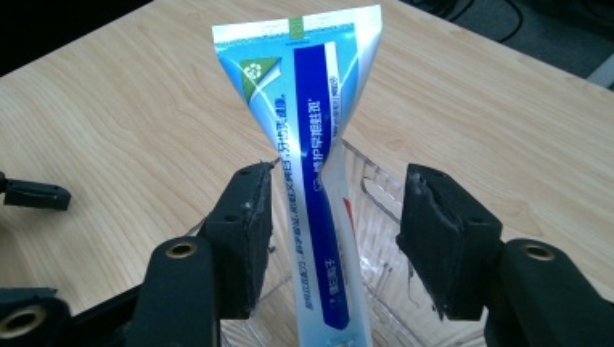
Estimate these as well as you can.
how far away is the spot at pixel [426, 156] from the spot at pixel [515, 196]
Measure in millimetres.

71mm

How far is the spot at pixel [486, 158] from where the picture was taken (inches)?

11.0in

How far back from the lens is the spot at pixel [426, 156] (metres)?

0.286m

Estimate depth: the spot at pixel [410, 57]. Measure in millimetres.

357mm

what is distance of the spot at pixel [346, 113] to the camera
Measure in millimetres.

117mm

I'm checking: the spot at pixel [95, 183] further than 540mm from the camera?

no

